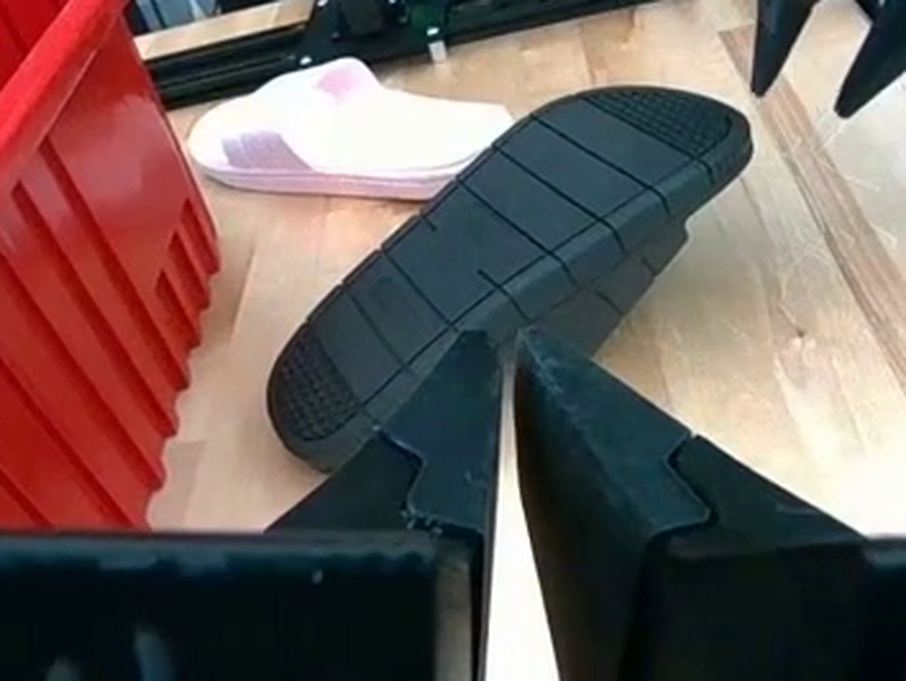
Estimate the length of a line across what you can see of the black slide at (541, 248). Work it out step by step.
Actual size ≈ 25.8 cm
Edge pixels: (305, 459), (709, 100)
Size in the image = √((709 − 305)² + (459 − 100)²) = 540 px
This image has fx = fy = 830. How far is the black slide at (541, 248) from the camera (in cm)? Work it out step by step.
Distance from the camera = focal length × actual size / size in the image = 830 × 25.8 / 540 = 39.7 cm
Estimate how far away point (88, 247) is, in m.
0.37
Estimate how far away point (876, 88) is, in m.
0.41
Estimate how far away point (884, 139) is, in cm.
47.3
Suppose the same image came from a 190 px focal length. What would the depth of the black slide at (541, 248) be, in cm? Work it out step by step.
Distance from the camera = focal length × actual size / size in the image = 190 × 25.8 / 540 = 9.1 cm
